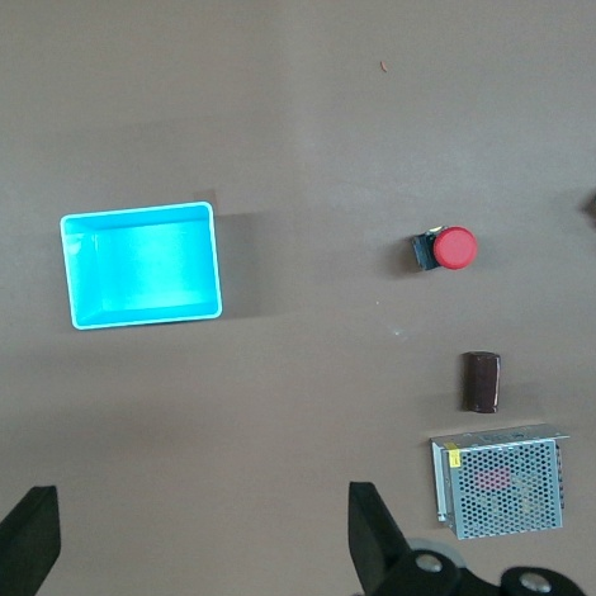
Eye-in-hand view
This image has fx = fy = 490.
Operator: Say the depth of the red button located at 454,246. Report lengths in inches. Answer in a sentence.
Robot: The red button located at 454,246 appears at a camera distance of 17.4 in.
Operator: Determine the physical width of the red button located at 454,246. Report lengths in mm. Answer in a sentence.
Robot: The true width of the red button located at 454,246 is 39 mm.
